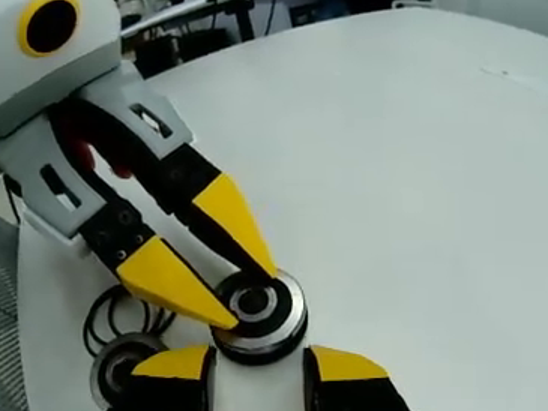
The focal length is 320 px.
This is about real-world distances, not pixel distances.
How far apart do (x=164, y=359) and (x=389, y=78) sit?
37.2 cm

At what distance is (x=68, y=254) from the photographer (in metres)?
0.194

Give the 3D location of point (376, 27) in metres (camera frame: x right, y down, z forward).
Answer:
(0.231, -0.391, 0.600)

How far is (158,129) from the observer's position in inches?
5.54

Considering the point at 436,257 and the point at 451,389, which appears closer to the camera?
the point at 451,389

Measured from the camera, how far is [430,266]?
0.492 feet

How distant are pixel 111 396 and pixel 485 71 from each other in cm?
51.6

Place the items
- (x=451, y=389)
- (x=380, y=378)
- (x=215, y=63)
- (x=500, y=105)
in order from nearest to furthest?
1. (x=380, y=378)
2. (x=451, y=389)
3. (x=500, y=105)
4. (x=215, y=63)

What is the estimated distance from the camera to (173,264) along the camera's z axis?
0.113m

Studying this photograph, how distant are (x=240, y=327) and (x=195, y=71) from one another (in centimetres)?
47.7

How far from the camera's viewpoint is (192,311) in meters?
0.111

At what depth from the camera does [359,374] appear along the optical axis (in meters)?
0.083

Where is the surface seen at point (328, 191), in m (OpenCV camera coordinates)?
(0.036, -0.009, 0.207)

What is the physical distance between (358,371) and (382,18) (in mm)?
842

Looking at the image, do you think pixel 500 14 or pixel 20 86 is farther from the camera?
pixel 500 14

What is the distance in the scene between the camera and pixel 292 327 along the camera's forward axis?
0.122 m

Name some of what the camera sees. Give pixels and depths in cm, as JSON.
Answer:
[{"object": "dark hub", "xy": [260, 317], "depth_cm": 12.5}]

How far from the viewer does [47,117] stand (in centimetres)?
11.4
